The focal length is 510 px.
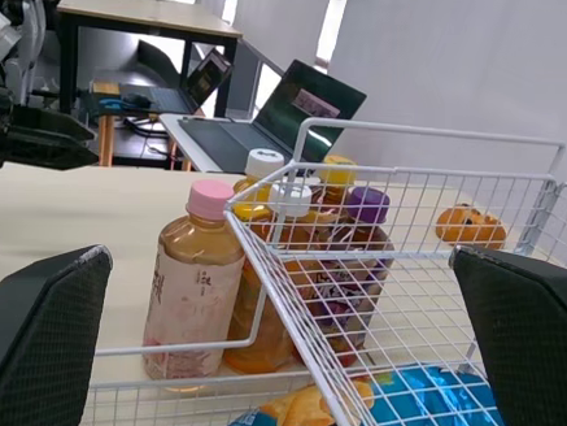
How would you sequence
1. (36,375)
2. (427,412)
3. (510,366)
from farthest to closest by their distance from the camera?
(427,412), (510,366), (36,375)

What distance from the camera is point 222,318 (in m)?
0.36

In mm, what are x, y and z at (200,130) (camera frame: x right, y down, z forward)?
(-223, -218, 1341)

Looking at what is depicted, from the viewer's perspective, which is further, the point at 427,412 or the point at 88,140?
the point at 88,140

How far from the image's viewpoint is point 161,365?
0.36 meters

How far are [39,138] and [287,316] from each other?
301 mm

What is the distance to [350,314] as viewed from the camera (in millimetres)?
397

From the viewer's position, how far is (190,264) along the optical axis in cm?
33.3

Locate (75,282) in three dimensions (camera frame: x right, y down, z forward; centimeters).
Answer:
(-3.3, 1.1, 7.9)

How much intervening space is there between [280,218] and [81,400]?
22.4 cm

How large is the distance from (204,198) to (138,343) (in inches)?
6.01

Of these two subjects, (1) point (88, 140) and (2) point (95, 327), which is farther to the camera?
(1) point (88, 140)

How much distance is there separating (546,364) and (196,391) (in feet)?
1.10

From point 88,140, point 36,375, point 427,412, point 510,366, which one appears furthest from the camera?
point 88,140

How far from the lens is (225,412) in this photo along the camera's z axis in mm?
359

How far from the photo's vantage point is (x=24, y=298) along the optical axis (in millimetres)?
67

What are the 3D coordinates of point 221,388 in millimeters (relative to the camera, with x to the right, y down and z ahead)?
(-48, 133, 382)

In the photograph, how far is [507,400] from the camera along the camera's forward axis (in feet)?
0.28

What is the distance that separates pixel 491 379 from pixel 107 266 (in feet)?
0.25

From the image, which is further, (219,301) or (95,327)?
(219,301)

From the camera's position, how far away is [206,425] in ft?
1.13

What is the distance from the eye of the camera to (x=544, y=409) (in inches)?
3.03

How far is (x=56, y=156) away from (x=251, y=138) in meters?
0.97
